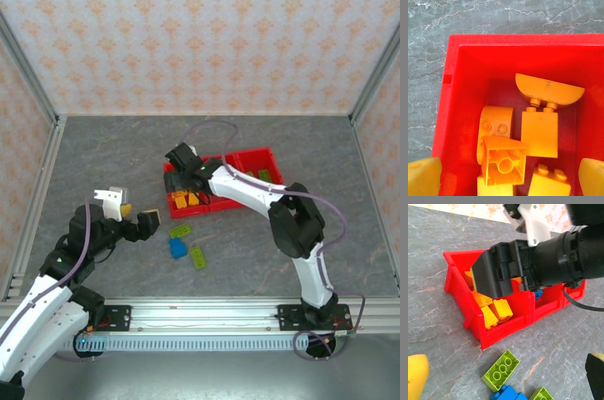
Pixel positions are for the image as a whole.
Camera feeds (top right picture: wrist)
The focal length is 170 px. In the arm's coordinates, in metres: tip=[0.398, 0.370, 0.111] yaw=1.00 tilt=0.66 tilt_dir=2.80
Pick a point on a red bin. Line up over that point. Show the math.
Red bin: pixel (530, 40)
Where the gripper would land: (521, 155)
Error right in the image ≈ 0.011 m
Error up in the image ≈ 0.081 m
Image right, in the arm's axes = (cos(yaw), sin(yaw)) = (cos(1.00), sin(1.00)) = (0.540, 0.841)
Image up, in the arm's axes = (-sin(yaw), cos(yaw)) = (-0.841, 0.540)
Move = error right × image right + error up × image up = 0.011 × (0.540, 0.841) + 0.081 × (-0.841, 0.540) = (-0.062, 0.053) m
Goal = tip + move = (0.398, 0.370) + (-0.062, 0.053) = (0.336, 0.423) m
Distance to move = √((-0.062)² + 0.053²) = 0.082 m
Lined up already (within 0.02 m)? 0.082 ≥ 0.02, so no
